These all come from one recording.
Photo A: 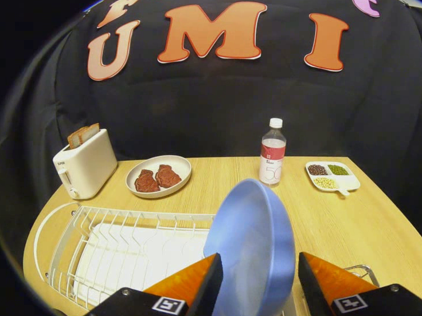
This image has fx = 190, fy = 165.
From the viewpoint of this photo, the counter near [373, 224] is 27 cm away.
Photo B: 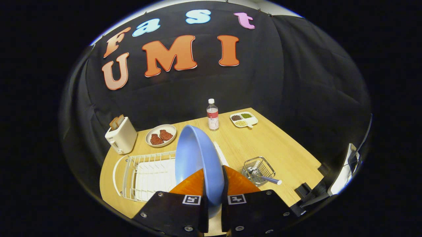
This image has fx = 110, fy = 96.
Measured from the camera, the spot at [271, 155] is 38 cm away.
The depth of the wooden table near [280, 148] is 41 cm.
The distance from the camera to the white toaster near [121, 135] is 38 cm.
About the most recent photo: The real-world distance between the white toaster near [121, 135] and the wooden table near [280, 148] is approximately 77 cm.
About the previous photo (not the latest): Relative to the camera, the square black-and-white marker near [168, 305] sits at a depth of 6 cm.
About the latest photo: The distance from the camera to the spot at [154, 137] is 54 cm.
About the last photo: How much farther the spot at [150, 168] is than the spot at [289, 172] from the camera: 8 cm.
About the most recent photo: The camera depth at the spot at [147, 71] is 50 cm.
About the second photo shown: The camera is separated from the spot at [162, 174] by 34 cm.
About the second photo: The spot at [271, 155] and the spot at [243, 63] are 67 cm apart.
